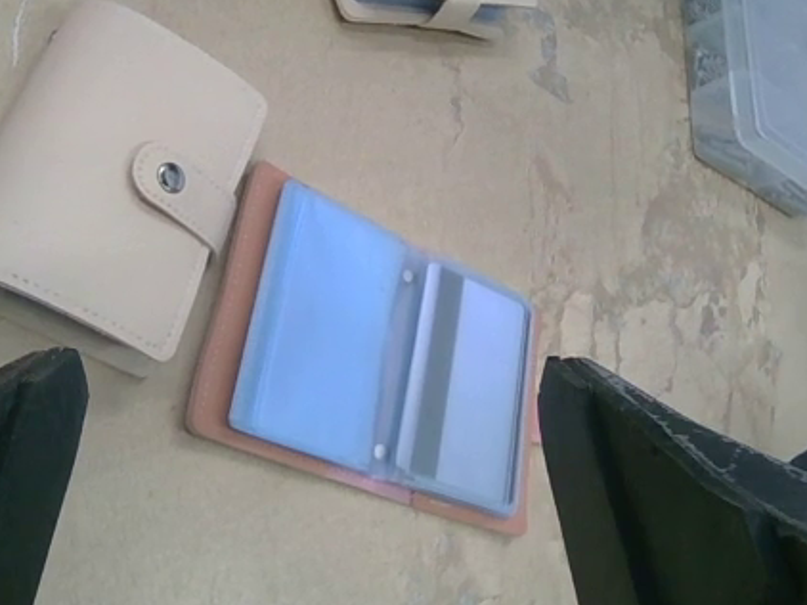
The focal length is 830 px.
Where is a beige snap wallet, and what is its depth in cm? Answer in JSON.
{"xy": [88, 224], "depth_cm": 24.2}
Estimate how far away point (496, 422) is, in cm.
34.0
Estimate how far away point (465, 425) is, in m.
0.330
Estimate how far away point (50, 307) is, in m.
0.229
